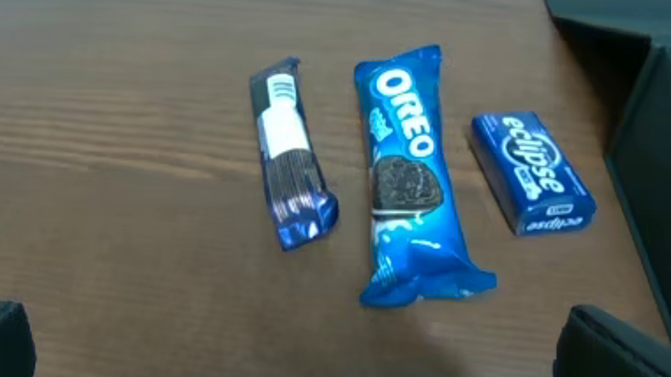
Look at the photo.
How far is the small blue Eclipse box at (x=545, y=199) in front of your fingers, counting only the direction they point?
6.8 in
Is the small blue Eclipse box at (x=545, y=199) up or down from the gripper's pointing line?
down
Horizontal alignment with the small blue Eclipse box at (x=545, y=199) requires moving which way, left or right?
right
